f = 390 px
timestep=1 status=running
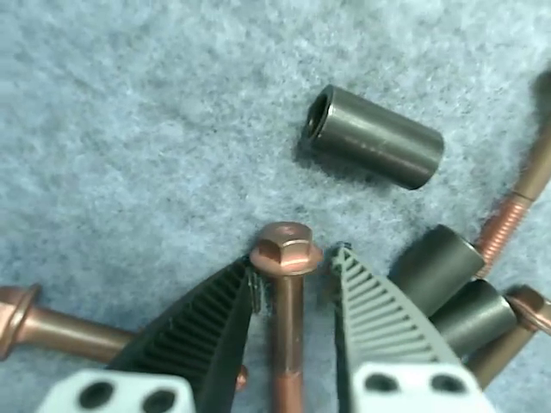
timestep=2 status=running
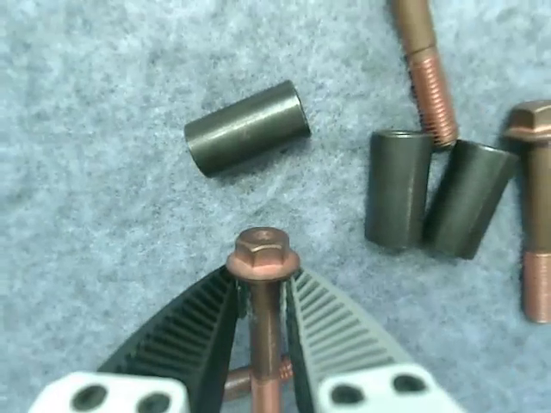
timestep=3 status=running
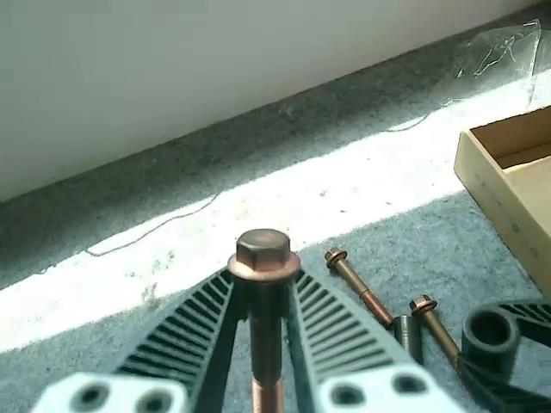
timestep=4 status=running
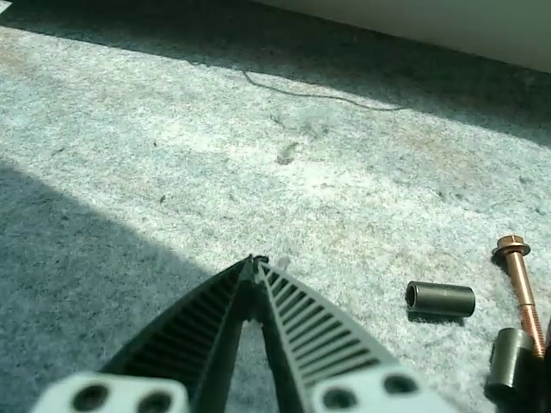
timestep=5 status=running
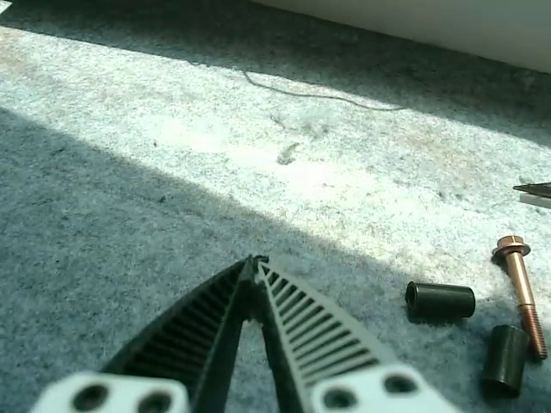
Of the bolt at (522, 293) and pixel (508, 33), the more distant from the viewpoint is pixel (508, 33).
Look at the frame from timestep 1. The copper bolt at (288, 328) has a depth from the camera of 114 mm.
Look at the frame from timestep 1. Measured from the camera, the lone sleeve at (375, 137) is 98 mm away.
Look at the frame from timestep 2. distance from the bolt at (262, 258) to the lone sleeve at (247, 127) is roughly 37 mm
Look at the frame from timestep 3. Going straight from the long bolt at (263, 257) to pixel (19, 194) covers 504 mm.
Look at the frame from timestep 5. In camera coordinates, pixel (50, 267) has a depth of 227 mm.
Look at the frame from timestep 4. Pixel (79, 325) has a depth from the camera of 209 mm.
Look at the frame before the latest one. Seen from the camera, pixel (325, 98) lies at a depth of 348 mm.
